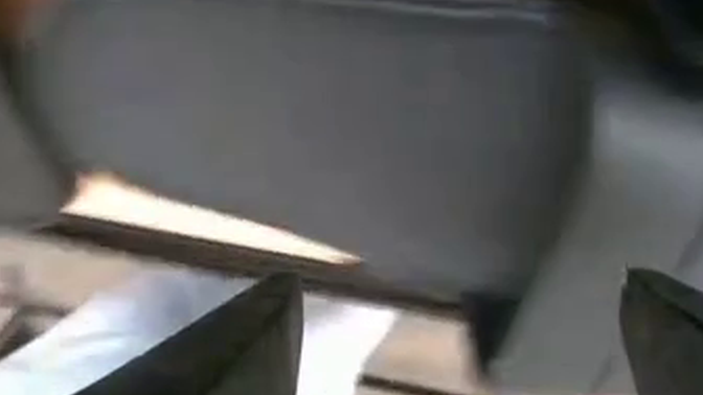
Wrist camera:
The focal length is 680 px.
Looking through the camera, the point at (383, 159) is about 7.1 inches away.
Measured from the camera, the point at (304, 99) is 6.9 inches away.
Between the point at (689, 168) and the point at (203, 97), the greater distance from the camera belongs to the point at (203, 97).
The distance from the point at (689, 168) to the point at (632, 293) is 2.4 inches.
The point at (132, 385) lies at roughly 2.8 inches from the camera.
